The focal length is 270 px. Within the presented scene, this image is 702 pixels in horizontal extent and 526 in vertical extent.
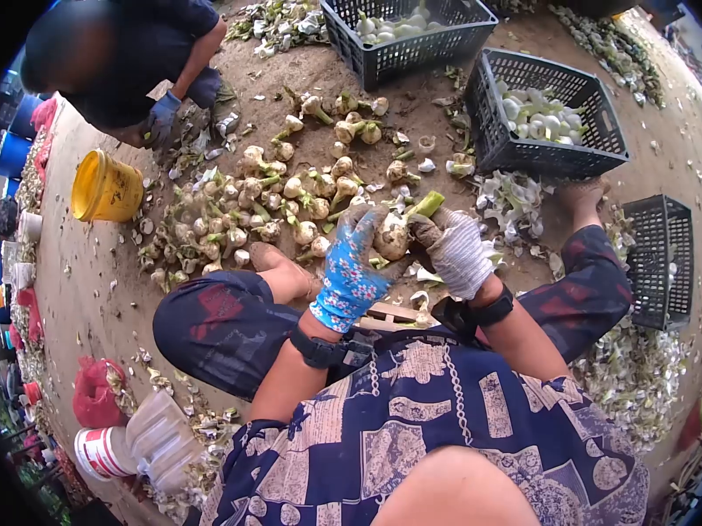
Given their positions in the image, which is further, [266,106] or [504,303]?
[266,106]

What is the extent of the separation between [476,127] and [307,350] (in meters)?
0.718

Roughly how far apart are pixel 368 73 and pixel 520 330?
707 millimetres

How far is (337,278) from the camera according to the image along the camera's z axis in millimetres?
296

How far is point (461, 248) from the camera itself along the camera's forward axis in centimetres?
27.0

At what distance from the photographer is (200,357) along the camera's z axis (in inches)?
11.30

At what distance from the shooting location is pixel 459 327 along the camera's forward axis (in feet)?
1.056

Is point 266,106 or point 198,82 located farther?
point 266,106

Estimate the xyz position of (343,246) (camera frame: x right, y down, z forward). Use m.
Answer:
(-0.008, -0.018, 0.292)

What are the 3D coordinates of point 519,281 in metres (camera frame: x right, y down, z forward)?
(0.474, 0.051, 0.653)

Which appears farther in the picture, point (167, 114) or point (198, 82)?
point (198, 82)

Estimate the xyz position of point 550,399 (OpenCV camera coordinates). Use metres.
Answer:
(0.191, 0.134, 0.183)

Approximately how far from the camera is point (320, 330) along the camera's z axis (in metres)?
0.306

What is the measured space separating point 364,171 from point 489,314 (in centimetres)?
53.4

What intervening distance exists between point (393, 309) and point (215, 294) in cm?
45.2

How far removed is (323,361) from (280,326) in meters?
0.094

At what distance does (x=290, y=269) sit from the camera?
61.3 cm

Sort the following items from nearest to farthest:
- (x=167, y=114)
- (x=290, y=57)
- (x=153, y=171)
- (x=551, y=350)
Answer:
1. (x=551, y=350)
2. (x=167, y=114)
3. (x=290, y=57)
4. (x=153, y=171)

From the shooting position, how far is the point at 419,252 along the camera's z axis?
313 mm

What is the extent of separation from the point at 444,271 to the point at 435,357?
0.102m

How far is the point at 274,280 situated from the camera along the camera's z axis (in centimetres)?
51.3

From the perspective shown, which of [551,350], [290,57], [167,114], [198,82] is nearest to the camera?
[551,350]

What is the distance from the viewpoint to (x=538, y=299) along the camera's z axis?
1.364 ft
